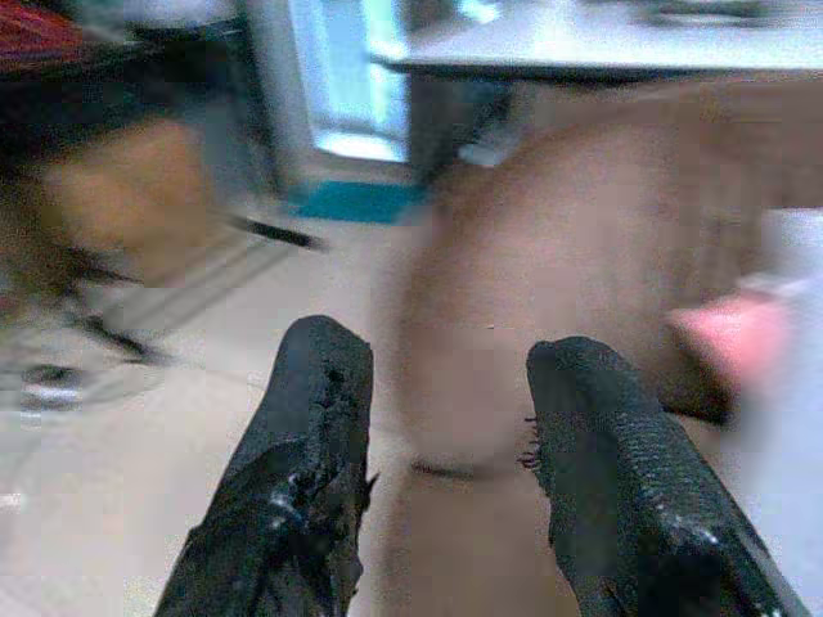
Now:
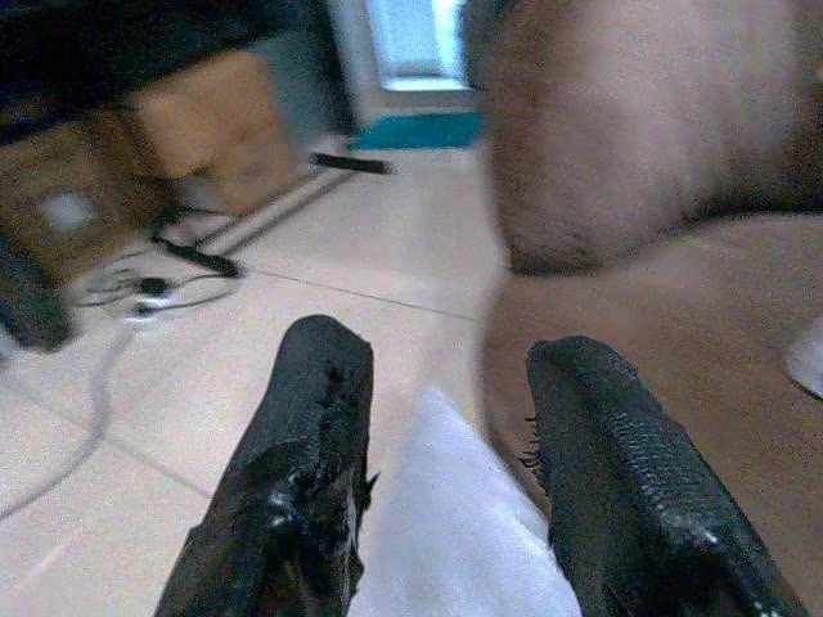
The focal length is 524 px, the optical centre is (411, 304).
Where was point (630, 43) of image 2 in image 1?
[528, 283]
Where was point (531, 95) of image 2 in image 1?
[434, 335]
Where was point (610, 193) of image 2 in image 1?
[507, 416]
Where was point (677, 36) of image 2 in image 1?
[570, 272]
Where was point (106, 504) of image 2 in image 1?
out of view
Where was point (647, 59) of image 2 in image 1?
[543, 296]
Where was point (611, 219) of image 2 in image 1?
[509, 435]
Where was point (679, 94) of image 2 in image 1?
[573, 321]
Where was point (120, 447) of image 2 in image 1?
[3, 582]
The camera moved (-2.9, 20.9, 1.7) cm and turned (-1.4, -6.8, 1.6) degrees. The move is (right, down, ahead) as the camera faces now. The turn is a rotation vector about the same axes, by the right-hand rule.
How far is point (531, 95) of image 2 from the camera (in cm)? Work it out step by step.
In image 1: (434, 335)
Lens distortion: small
Corrected for the turn = (434, 335) rotated by (1.4, 6.8, -1.6) degrees = (498, 321)
Shift in y = 321 − 95 = 226 px
Pixels from centre = 321 − 304 = 17 px
Depth = (focal length × move down − pixels from centre × move ahead) / shift = (524 × 20.9 − 17 × 1.7) / 226 = (10951.6 − 28.9) / 226 = 10922.7 / 226 = 48.3 cm
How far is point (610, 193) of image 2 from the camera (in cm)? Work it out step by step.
In image 1: (507, 416)
Lens distortion: small
Corrected for the turn = (507, 416) rotated by (1.4, 6.8, -1.6) degrees = (575, 402)
Shift in y = 402 − 193 = 209 px
Pixels from centre = 402 − 304 = 98 px
Depth = (focal length × move down − pixels from centre × move ahead) / shift = (524 × 20.9 − 98 × 1.7) / 209 = (10951.6 − 166.6) / 209 = 10785 / 209 = 51.6 cm
